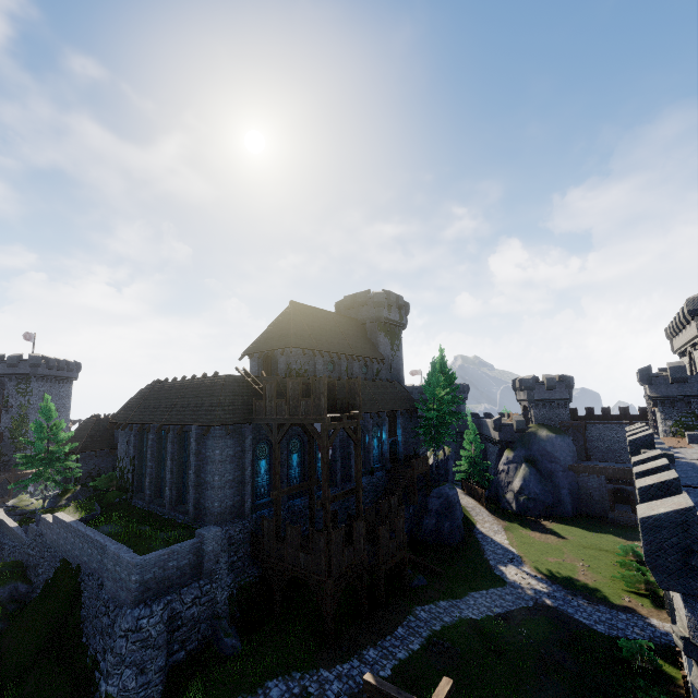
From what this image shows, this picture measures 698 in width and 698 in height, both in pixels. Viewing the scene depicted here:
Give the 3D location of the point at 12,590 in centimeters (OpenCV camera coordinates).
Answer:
(-2303, 1654, 2389)

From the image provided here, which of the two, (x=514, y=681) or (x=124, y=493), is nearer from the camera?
(x=514, y=681)

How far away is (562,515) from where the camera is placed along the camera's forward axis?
42.6 meters

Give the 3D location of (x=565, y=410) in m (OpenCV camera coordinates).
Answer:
(31.15, 8.87, 50.22)

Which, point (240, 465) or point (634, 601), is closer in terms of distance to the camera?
point (240, 465)

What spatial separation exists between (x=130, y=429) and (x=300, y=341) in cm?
1513

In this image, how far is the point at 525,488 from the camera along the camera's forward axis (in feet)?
147

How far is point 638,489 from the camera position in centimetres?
1295

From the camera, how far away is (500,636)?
67.8 feet

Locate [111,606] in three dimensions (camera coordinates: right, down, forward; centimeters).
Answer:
(-1148, 1248, 1689)

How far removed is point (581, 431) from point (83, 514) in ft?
191

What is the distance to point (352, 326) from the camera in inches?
1674

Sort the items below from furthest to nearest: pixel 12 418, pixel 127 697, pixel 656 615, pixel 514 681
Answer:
pixel 12 418, pixel 656 615, pixel 514 681, pixel 127 697

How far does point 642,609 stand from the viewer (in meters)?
24.4

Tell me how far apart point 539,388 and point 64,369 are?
255ft

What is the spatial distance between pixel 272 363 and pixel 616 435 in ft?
155

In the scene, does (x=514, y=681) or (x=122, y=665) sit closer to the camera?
(x=122, y=665)

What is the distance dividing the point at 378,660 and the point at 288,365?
68.2ft

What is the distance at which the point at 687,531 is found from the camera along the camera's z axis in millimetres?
9250

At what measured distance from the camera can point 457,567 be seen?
31.0m

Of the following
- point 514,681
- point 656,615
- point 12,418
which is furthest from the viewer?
point 12,418

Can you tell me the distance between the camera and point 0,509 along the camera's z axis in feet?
121

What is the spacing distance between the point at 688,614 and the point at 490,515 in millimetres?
36488
